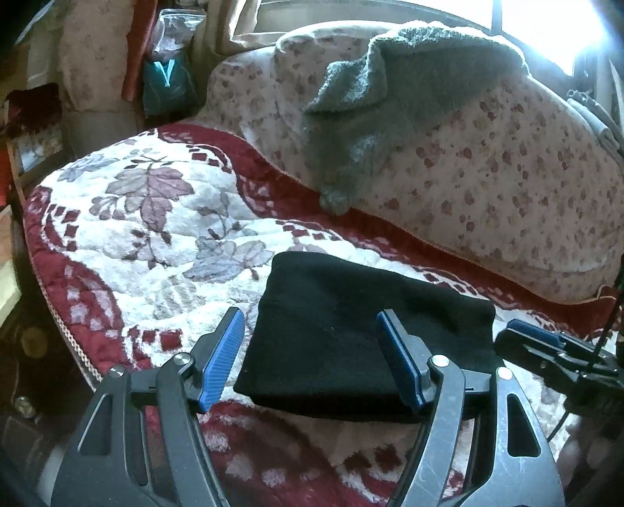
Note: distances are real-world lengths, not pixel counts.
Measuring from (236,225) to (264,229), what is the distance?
5.2 cm

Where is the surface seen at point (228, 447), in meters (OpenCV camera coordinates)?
(-0.066, 0.157, 0.141)

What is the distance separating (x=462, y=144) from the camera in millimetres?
411

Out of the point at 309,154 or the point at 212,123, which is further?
the point at 212,123

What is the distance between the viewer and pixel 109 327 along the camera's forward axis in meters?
0.207

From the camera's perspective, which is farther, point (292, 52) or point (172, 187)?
point (292, 52)

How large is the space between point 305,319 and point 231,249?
224 mm

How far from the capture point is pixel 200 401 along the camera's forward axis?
0.059m

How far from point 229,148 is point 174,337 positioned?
398mm

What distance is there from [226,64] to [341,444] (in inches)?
35.68

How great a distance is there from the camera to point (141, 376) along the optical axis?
6.3 cm

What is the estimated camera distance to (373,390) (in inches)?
5.21

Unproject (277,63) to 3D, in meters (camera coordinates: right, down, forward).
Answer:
(-0.089, -0.536, 0.508)

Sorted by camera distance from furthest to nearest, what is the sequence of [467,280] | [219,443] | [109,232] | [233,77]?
[233,77] → [467,280] → [109,232] → [219,443]

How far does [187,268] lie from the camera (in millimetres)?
307

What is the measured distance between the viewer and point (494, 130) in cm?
37.2

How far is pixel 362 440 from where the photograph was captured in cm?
15.9

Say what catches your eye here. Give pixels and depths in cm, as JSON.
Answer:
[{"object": "red-and-white floral blanket", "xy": [148, 218], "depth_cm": 28.9}, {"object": "black pants", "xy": [362, 343], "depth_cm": 17.6}, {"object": "grey fleecy garment", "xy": [394, 97], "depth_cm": 40.8}, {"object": "flowered quilt roll", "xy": [487, 187], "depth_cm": 40.4}]
